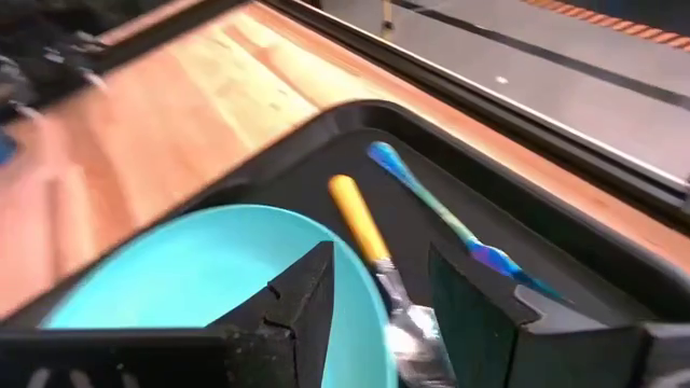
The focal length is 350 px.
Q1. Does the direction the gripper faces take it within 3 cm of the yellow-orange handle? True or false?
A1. False

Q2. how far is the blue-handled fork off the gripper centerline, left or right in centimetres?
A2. 2.7 right

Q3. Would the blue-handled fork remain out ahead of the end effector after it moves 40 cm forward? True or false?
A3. False

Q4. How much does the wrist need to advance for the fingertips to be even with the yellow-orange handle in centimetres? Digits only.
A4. 18.7

